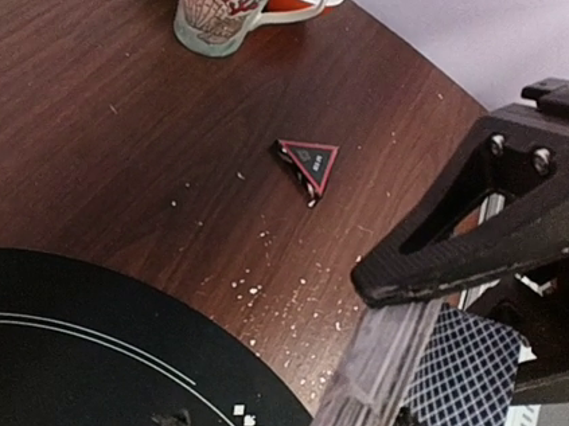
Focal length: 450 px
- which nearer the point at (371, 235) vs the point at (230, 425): the point at (230, 425)
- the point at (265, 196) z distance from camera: 15 inches
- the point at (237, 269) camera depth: 13 inches
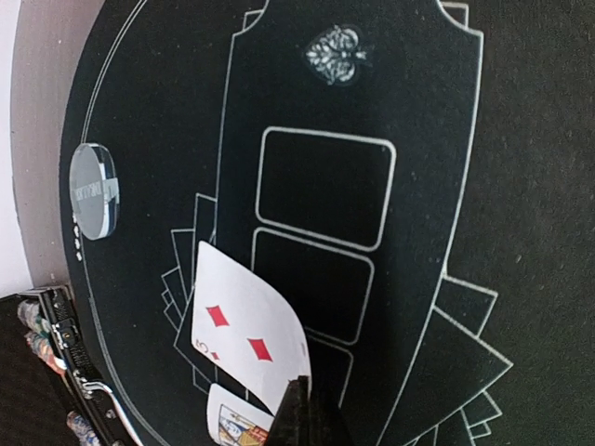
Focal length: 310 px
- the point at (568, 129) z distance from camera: 2 inches
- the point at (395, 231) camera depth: 3 inches
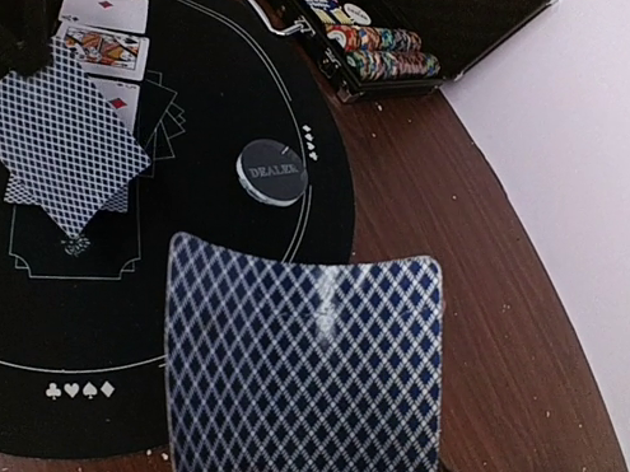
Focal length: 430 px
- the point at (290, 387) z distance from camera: 3 inches
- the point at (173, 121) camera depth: 13 inches
